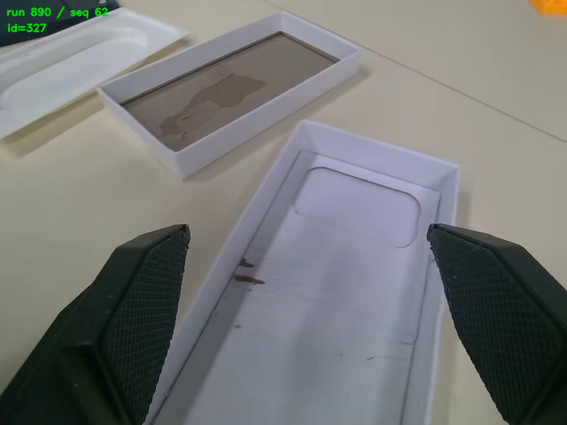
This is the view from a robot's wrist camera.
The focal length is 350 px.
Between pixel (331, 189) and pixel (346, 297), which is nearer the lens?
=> Pixel (346, 297).
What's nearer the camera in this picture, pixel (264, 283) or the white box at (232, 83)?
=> Pixel (264, 283).
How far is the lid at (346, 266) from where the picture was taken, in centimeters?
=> Approximately 17.9 centimeters.
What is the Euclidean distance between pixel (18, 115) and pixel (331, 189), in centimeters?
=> Approximately 22.9 centimeters.
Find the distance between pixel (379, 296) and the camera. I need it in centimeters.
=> Approximately 16.9 centimeters.
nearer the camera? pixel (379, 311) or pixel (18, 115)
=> Pixel (379, 311).
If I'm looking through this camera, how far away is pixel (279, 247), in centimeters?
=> Approximately 18.5 centimeters.
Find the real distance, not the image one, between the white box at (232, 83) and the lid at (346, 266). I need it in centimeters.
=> Approximately 17.8 centimeters.
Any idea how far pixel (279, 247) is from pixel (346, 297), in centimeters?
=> Approximately 4.2 centimeters.
